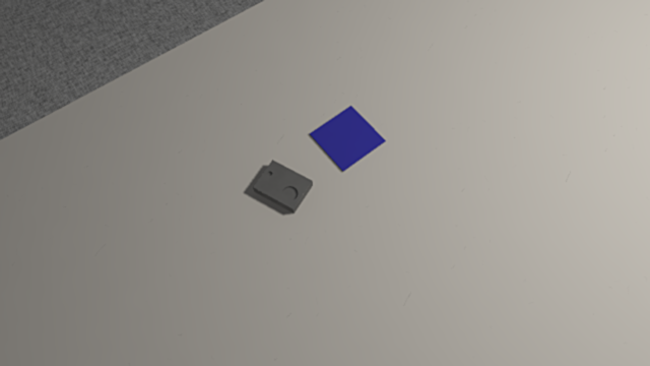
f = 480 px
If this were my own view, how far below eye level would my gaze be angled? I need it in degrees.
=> 64
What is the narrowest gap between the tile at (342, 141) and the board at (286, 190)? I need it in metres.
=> 0.054
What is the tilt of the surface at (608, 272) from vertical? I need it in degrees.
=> 90
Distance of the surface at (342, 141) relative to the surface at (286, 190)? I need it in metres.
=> 0.133
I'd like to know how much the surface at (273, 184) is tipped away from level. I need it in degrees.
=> 0
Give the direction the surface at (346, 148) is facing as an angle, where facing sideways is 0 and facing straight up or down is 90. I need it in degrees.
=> 90
